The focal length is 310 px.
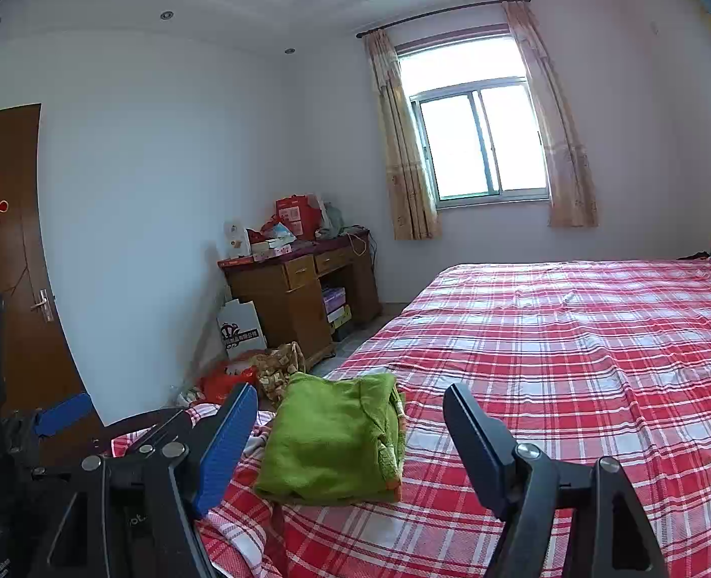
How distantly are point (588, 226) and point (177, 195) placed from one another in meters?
2.835

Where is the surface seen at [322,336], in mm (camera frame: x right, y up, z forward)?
(-221, -321, 2087)

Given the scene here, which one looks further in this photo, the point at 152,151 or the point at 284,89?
the point at 284,89

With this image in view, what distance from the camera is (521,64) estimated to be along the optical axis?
173.0 cm

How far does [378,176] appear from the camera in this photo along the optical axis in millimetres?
2543

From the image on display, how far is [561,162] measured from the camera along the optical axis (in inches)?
67.83

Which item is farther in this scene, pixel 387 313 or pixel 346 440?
pixel 387 313

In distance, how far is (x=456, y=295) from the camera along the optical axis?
3.691ft

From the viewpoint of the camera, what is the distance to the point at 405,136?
2250 mm

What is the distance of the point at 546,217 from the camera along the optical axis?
78.10 inches

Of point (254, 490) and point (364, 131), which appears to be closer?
point (254, 490)

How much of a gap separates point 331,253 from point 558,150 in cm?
187.7

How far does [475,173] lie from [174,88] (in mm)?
2389

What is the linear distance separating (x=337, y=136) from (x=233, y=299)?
1.721 m

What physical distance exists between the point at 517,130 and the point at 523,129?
58mm

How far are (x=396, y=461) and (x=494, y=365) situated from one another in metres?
0.343

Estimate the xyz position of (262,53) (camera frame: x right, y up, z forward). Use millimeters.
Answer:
(-863, 2278, 2238)

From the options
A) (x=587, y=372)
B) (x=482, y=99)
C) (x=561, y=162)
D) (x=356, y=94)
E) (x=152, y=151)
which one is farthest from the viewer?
(x=356, y=94)

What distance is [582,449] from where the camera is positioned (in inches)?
12.11

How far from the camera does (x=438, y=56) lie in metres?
2.049

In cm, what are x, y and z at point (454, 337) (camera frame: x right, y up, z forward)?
(25.1, -12.1, 74.9)

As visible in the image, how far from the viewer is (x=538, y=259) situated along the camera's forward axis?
82.56 inches

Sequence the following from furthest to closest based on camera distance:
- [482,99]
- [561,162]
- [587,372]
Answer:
[482,99]
[561,162]
[587,372]
